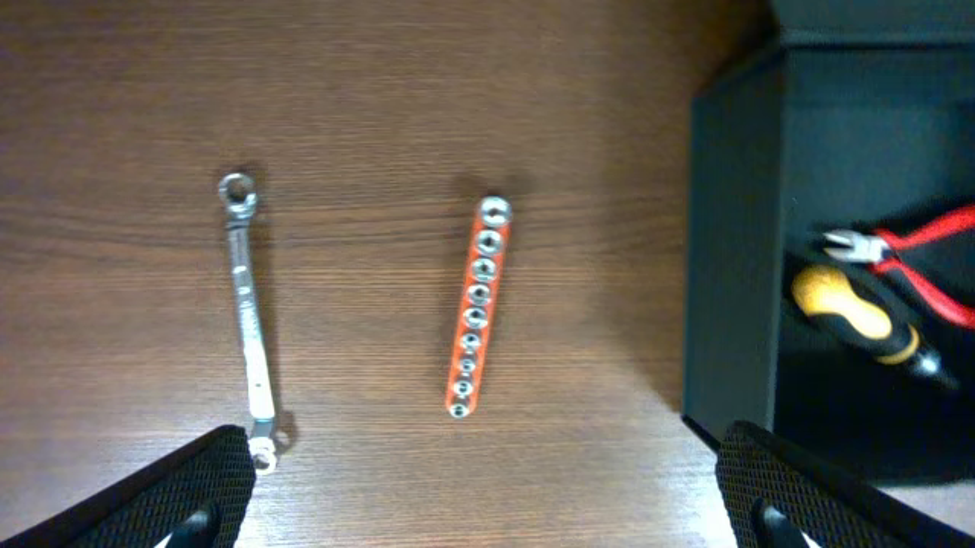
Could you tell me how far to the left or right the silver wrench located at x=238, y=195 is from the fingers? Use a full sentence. The lateral move that lines the hand up with the silver wrench located at x=238, y=195 is 0.138m to the left.
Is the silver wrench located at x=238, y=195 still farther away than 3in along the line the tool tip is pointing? yes
